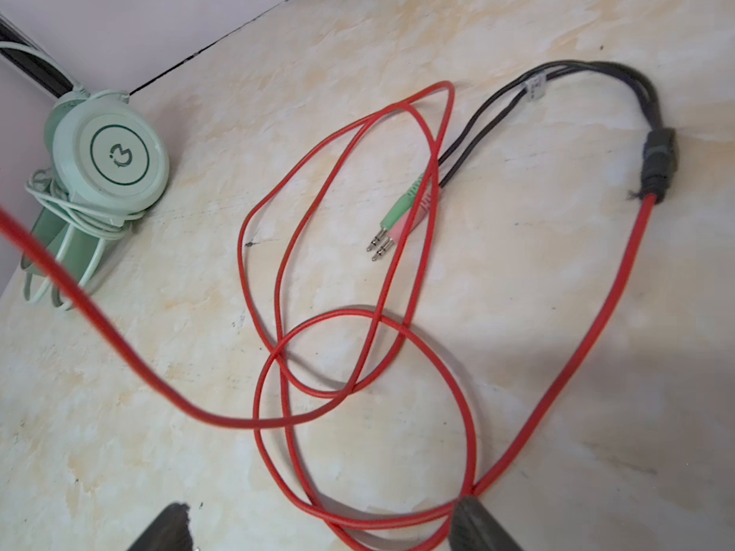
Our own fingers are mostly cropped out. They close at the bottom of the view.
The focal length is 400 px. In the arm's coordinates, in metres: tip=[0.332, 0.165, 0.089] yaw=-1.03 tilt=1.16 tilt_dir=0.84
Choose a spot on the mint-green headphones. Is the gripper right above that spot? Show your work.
Mint-green headphones: pixel (103, 181)
Going straight down, the gripper lands at: (426, 542)
Offset right in the image ≈ -0.238 m
Offset up in the image ≈ 0.274 m
Image right, in the arm's axes = (cos(yaw), sin(yaw)) = (cos(-1.03), sin(-1.03)) = (0.515, -0.857)
Image up, in the arm's axes = (-sin(yaw), cos(yaw)) = (0.857, 0.515)
Move = offset right × image right + offset up × image up = -0.238 × (0.515, -0.857) + 0.274 × (0.857, 0.515) = (0.112, 0.345) m
Goal = tip + move = (0.332, 0.165) + (0.112, 0.345) = (0.444, 0.510) m
Length of the move = √(0.112² + 0.345²) = 0.363 m
Lined up (within 0.02 m)? 0.363 ≥ 0.02, so no
